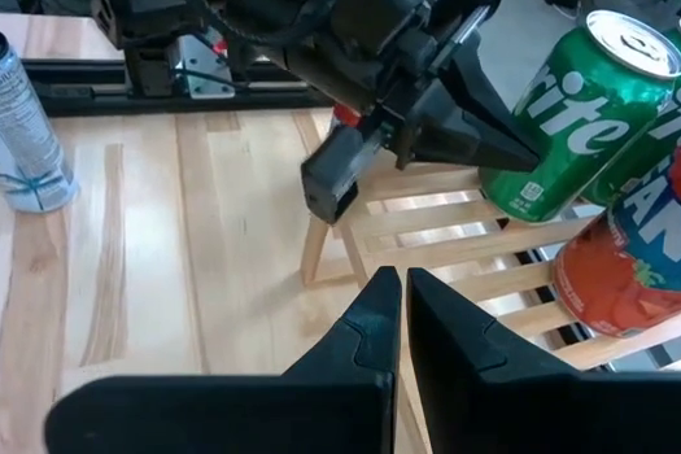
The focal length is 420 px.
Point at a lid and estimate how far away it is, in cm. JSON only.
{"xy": [628, 39], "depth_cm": 21.0}
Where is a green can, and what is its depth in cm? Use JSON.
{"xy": [597, 96], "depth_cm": 21.0}
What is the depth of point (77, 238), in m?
0.38
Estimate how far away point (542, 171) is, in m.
0.25
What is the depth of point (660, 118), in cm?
24.9
